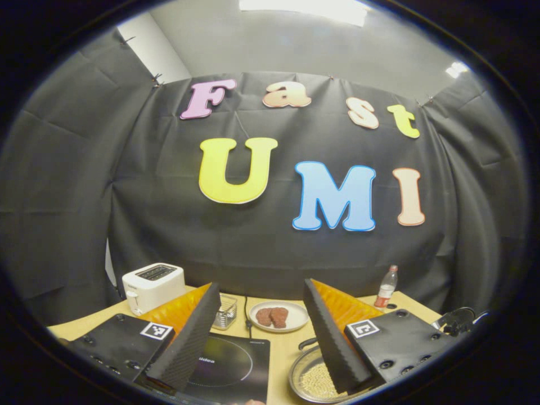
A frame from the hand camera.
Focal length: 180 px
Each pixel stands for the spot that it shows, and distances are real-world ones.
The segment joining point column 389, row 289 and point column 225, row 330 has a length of 60 centimetres.
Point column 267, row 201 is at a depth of 74 centimetres.
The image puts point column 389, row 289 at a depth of 49 centimetres.
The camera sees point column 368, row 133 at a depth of 79 centimetres.
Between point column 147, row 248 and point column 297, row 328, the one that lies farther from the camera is point column 147, row 248.
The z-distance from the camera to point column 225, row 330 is 42 centimetres.
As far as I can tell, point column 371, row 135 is 79 centimetres from the camera.
